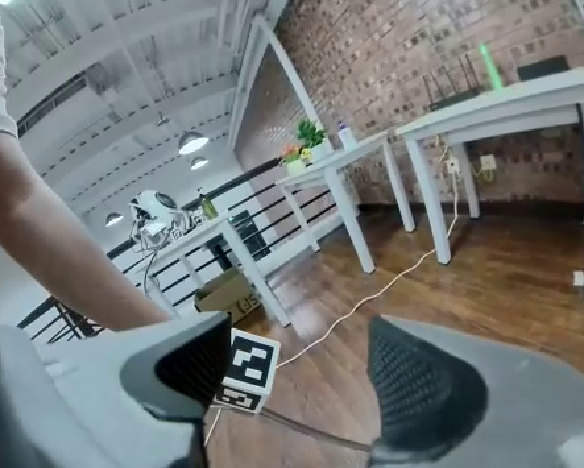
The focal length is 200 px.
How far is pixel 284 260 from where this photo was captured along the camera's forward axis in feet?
6.709

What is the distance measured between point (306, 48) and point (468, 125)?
1.745 metres

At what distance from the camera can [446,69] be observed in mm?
732

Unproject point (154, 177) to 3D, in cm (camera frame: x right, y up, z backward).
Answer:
(-374.2, 146.6, -469.5)

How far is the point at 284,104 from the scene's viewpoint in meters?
2.314

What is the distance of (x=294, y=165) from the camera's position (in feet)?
4.146

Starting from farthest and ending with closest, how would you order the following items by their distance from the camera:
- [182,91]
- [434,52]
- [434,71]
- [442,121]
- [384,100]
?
1. [182,91]
2. [384,100]
3. [434,71]
4. [434,52]
5. [442,121]

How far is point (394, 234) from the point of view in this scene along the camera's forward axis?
4.758 ft

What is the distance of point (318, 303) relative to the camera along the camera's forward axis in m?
1.217

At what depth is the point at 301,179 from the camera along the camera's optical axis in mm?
1296

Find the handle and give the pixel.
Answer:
[305,429]

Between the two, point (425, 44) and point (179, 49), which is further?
point (179, 49)

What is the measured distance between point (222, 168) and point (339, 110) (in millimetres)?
4491

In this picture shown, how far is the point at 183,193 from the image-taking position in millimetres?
5065

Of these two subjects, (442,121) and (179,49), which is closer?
(442,121)

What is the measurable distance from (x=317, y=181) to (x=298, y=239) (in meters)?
0.975

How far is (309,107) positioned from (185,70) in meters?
2.071

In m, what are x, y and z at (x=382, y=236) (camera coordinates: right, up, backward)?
(0.725, -0.030, -1.509)
